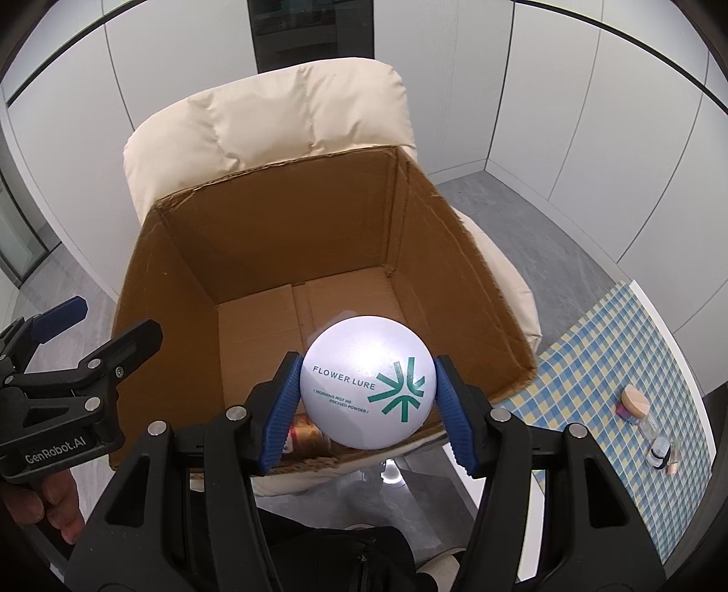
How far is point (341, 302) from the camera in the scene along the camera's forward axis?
0.422 metres

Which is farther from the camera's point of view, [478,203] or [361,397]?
[478,203]

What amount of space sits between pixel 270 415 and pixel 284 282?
0.367 meters

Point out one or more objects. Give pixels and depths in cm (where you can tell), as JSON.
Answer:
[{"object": "open cardboard box", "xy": [191, 255], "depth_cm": 31.8}, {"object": "blue-yellow checked cloth", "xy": [614, 373]}, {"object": "cream padded chair", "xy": [272, 114], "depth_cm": 38.4}, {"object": "round white powder compact", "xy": [367, 382], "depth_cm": 10.3}, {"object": "pink sponge", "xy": [632, 401]}]

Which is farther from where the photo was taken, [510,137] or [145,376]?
[510,137]

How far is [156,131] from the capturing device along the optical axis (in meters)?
0.305

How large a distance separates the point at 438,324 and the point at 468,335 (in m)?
0.070

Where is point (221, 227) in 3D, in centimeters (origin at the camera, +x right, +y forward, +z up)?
(-17.5, 30.3, 7.3)

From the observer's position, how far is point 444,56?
2.519 feet

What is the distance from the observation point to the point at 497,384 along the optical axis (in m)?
0.201

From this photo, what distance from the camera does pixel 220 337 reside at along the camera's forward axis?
0.385m

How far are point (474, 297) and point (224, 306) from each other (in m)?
0.373

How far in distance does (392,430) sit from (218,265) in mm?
341

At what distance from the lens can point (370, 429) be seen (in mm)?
98

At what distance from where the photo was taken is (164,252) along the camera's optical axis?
26.3 cm

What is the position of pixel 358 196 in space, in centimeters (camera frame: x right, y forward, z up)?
(-0.9, 33.2, 11.2)

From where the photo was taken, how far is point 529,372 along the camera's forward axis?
151 millimetres

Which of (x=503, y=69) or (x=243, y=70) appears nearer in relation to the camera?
(x=243, y=70)
